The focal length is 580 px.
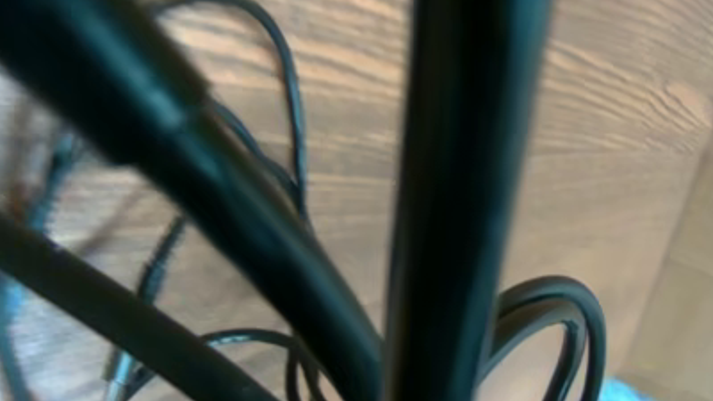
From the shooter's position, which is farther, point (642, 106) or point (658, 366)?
point (658, 366)

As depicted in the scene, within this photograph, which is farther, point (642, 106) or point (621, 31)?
point (642, 106)

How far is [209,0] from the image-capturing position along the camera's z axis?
0.21 meters

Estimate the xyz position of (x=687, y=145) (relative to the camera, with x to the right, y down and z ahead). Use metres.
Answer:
(0.417, -0.070, 0.693)

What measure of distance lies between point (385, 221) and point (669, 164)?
1.649ft

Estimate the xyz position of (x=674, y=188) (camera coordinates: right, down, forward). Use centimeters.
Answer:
(41.2, -1.7, 71.2)

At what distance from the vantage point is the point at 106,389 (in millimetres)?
231

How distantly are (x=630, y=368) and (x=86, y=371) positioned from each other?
33.34 inches

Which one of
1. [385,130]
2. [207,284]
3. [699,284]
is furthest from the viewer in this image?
[699,284]

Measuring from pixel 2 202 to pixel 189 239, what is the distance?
66 millimetres

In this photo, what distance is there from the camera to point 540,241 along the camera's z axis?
473 millimetres

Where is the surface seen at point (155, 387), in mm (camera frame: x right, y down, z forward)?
(-83, 79, 249)

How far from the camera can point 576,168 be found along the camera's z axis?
0.48m

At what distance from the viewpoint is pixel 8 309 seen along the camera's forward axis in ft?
0.64

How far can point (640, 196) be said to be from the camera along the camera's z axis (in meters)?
0.63

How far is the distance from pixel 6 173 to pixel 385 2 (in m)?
0.16

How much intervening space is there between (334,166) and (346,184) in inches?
0.56

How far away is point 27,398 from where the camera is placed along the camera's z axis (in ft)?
0.69

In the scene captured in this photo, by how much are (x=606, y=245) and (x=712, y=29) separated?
0.26 metres

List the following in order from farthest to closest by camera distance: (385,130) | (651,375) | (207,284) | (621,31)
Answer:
(651,375)
(621,31)
(385,130)
(207,284)

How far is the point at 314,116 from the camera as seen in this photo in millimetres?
258

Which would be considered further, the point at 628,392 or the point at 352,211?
the point at 628,392

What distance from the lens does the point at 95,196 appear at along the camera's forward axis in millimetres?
204
